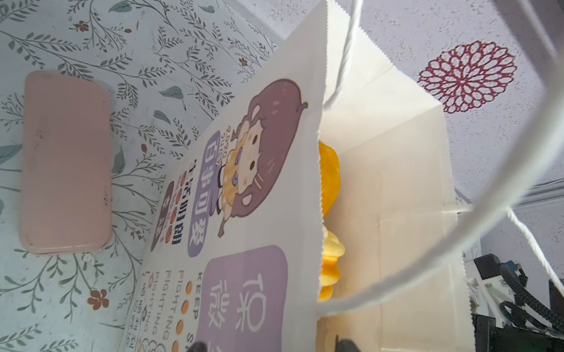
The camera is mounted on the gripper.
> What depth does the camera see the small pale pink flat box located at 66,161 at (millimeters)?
~267 mm.
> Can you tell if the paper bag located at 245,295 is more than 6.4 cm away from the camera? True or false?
True.
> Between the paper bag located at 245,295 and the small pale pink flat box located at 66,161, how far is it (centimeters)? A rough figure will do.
~24 cm.
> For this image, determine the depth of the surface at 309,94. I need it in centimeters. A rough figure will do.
~13 cm.
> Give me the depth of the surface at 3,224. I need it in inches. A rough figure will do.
~10 in.
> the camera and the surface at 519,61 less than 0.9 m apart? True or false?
True.
